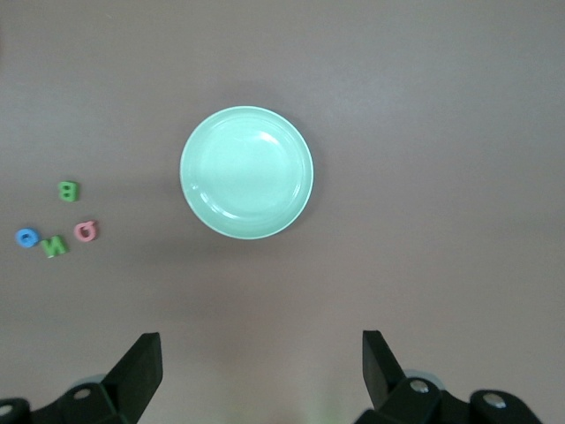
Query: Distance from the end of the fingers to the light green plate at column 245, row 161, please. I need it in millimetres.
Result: 391
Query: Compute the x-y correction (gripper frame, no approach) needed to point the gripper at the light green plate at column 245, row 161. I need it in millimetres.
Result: left by 45 / up by 97
